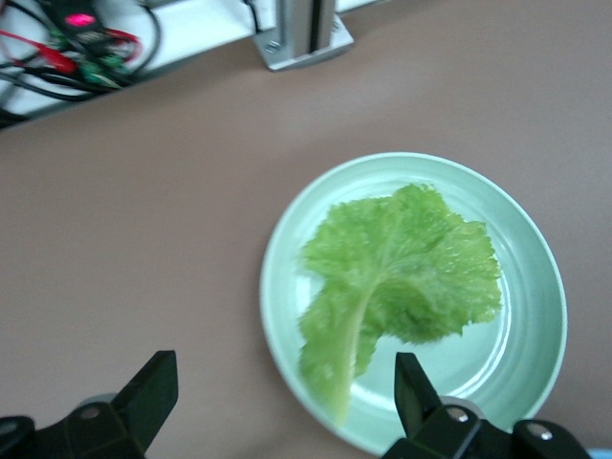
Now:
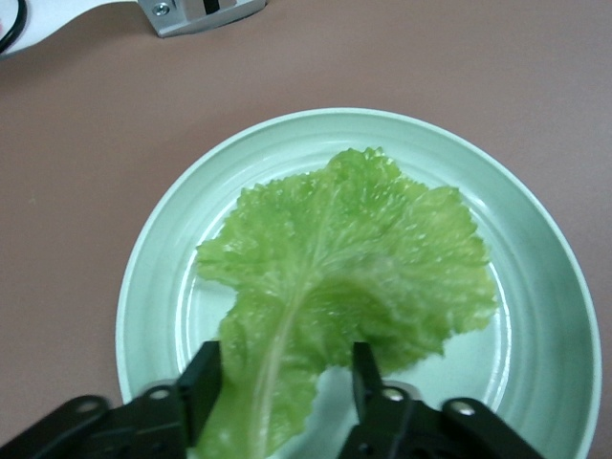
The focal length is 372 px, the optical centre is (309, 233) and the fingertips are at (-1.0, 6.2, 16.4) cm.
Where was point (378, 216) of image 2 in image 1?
[425, 235]
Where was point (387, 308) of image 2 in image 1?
[429, 302]
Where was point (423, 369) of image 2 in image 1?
[446, 342]
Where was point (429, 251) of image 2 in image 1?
[460, 265]
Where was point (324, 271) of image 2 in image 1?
[389, 272]
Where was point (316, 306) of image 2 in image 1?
[380, 294]
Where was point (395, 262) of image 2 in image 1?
[437, 271]
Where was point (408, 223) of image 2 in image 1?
[448, 245]
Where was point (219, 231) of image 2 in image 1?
[315, 235]
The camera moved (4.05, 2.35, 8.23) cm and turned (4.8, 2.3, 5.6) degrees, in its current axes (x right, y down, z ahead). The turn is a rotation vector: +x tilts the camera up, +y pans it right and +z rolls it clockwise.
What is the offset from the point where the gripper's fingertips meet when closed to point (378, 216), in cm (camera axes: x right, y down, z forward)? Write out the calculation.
In image 1: (425, 235)
Lens distortion: small
With the camera's turn undone = (425, 235) rotated by (-4.8, -2.3, -5.6) degrees = (410, 255)
Parallax in y = 255 - 216 = 39 px
Pixels from centre = 255 - 233 = 22 px
Depth = (focal length * move down - pixels from centre * move ahead) / parallax = (372 * 2.35 - 22 * 8.23) / 39 = (874.2 - 181.06) / 39 = 693.14 / 39 = 17.8 cm
Right of the camera = (x - centre x) * depth / focal length = (378 - 309) * 17.8 / 372 = 3.3 cm
Down from the camera = (y - centre y) * depth / focal length = (216 - 233) * 17.8 / 372 = -0.8 cm
From the fingertips = (right, down, depth) - fingertips = (3.3, -0.8, 17.8) - (-1.0, 6.2, 16.4) = (4.3, -7.0, 1.4) cm
Between the fingers? no
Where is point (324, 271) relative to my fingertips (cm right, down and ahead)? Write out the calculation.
In image 1: (389, 272)
Lens distortion: small
With the camera's turn undone = (389, 272) rotated by (-4.8, -2.3, -5.6) degrees = (379, 296)
Parallax in x = 379 - 324 = 55 px
Pixels from centre = 379 - 309 = 70 px
Depth = (focal length * move right - pixels from centre * move ahead) / parallax = (372 * 4.05 - 70 * 8.23) / 55 = (1506.6 - 576.1) / 55 = 930.5 / 55 = 16.9 cm
Right of the camera = (x - centre x) * depth / focal length = (324 - 309) * 16.9 / 372 = 0.7 cm
Down from the camera = (y - centre y) * depth / focal length = (271 - 233) * 16.9 / 372 = 1.7 cm
From the fingertips = (right, down, depth) - fingertips = (0.7, 1.7, 16.9) - (-1.0, 6.2, 16.4) = (1.7, -4.5, 0.5) cm
Between the fingers? no
